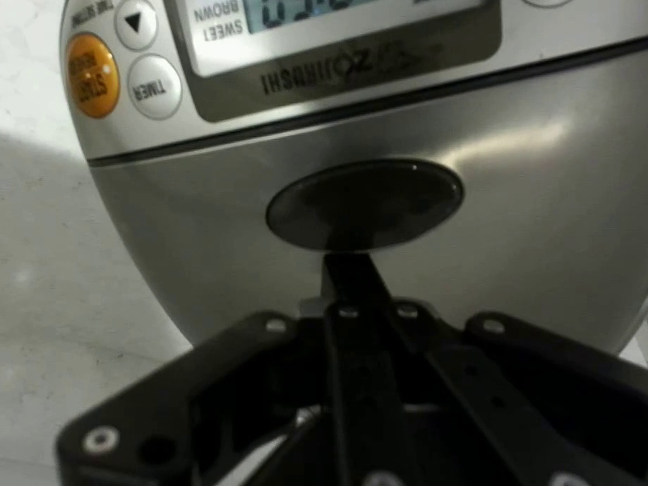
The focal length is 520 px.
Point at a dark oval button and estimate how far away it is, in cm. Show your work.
Location: (365, 205)
Endpoints: (267, 223), (462, 188)
Size in pixels = sqrt((462 - 267)**2 + (223 - 188)**2) = 198 px
Physical size ~ 5.9 cm
Depth = focal length * physical size / size in pixels = 520 * 5.9 / 198 = 15.5 cm
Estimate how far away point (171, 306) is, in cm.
22.1
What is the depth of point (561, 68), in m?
0.131
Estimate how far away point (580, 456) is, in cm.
7.4
